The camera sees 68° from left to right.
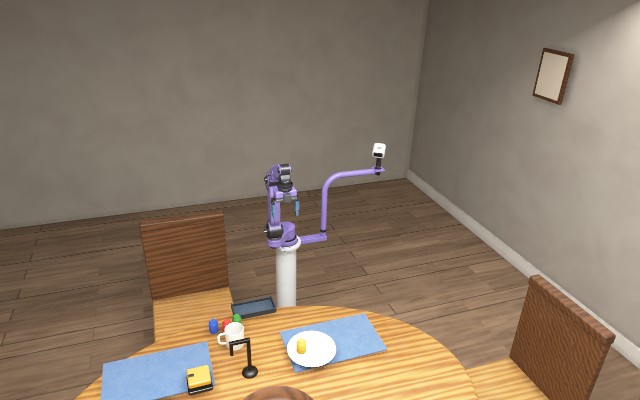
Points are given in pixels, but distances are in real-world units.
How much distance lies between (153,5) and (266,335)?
3.223m

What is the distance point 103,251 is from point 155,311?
1.666 meters

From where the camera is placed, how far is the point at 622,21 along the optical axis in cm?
296.2

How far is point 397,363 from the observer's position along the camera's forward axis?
2084 mm

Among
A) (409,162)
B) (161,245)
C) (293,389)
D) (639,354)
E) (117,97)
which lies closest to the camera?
(293,389)

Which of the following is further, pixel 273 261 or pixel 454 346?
pixel 273 261

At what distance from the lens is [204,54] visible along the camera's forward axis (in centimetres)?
441.6

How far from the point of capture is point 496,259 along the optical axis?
426.2 centimetres

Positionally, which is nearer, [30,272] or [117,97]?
[30,272]

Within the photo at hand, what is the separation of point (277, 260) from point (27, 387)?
176.4cm

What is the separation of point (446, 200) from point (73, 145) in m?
3.740

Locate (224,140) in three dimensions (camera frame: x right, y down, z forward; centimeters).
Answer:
(-98.1, -61.1, 484.6)

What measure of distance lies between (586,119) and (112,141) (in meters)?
4.014

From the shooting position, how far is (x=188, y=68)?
4423 millimetres

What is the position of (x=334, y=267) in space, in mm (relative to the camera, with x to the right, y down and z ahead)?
(126, 584, 4085)

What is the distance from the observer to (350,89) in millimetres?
5063

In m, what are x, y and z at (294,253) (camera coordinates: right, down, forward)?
(-0.141, 0.296, 2.610)

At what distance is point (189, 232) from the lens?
2813mm

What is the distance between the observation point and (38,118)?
4189mm

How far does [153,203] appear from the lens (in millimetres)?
4889

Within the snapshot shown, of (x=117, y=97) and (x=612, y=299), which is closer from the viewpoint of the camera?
(x=612, y=299)

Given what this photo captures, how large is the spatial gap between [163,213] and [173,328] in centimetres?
234.7

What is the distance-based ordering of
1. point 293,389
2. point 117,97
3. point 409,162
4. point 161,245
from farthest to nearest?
point 409,162 > point 117,97 > point 161,245 > point 293,389
